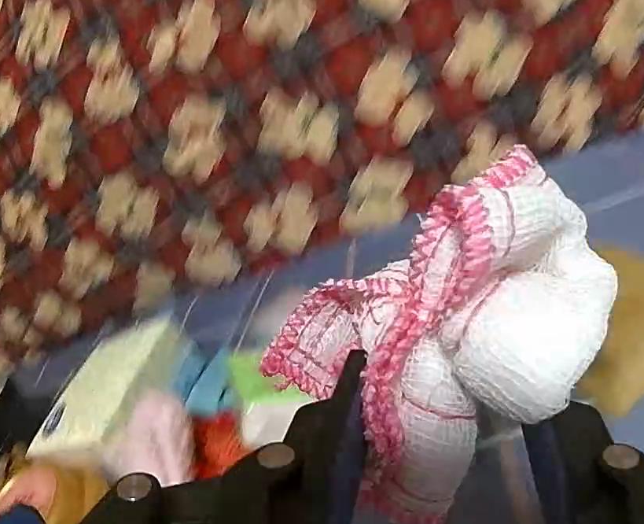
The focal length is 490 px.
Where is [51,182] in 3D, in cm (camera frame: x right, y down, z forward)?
(-30.2, -8.0, 46.6)

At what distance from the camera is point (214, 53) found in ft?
1.329

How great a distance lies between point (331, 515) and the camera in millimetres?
73

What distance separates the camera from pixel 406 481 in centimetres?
10.0

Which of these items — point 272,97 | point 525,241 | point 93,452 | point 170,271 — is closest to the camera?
point 525,241

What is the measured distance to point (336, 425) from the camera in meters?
0.091

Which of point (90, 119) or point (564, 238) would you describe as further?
point (90, 119)

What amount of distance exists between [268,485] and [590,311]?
0.233 feet

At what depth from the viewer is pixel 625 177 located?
1.111ft

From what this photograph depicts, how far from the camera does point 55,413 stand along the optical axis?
305mm

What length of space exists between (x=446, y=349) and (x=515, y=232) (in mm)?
27

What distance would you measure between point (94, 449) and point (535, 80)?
1.481ft

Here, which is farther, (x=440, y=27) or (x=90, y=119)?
(x=90, y=119)

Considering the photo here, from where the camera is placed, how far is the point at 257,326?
373 millimetres

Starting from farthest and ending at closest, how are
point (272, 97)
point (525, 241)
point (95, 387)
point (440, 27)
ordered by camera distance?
point (272, 97)
point (440, 27)
point (95, 387)
point (525, 241)

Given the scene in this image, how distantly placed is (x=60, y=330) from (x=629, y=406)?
62.7 cm

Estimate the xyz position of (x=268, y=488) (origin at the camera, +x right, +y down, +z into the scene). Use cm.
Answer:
(-1.1, 3.7, 7.5)

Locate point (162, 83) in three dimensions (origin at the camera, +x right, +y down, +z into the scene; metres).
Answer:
(-0.158, -0.161, 0.418)

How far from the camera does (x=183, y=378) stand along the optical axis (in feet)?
1.142

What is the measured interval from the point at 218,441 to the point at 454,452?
6.76 inches

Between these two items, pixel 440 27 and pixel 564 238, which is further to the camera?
pixel 440 27

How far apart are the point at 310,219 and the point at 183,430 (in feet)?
0.948

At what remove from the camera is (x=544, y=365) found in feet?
0.269
